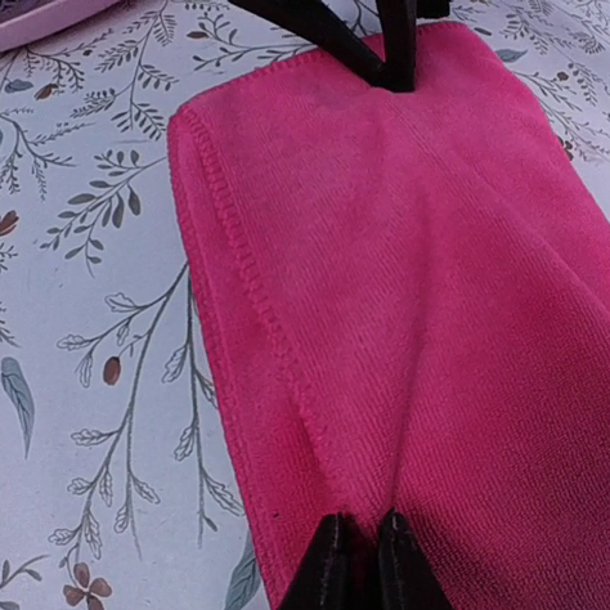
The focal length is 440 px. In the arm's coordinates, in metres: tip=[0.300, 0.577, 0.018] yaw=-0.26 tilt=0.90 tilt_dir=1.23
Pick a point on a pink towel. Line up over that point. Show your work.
Pink towel: at (440, 344)
Going straight down, the gripper lands at: (362, 529)
Offset right in the image ~ 0.023 m
Offset up in the image ~ 0.047 m
Image right, in the arm's axes = (cos(yaw), sin(yaw)) = (cos(-0.26), sin(-0.26)) = (0.966, -0.257)
Image up, in the arm's axes = (-sin(yaw), cos(yaw)) = (0.257, 0.966)
Move = offset right * image right + offset up * image up = 0.023 * (0.966, -0.257) + 0.047 * (0.257, 0.966) = (0.034, 0.039) m
New position = tip + move = (0.300, 0.577) + (0.034, 0.039) = (0.334, 0.616) m
Length of the move = sqrt(0.034**2 + 0.039**2) = 0.052 m
Already lined up (within 0.02 m)? 0.052 >= 0.02, so no
